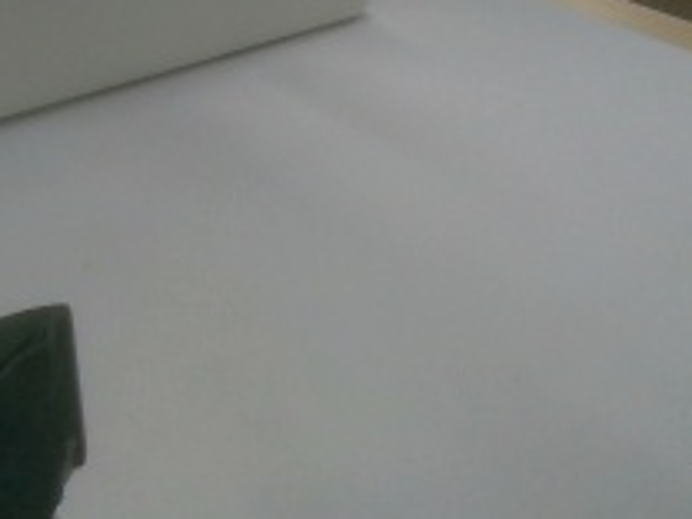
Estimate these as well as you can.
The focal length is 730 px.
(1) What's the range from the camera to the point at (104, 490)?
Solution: Approx. 7.8 inches
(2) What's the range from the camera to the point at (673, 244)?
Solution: Approx. 11.4 inches
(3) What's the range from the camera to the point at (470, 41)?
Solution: Approx. 17.0 inches
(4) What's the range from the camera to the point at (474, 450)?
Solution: Approx. 8.3 inches
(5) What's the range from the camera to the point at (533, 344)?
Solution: Approx. 9.7 inches
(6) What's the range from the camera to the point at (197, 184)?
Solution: Approx. 12.3 inches
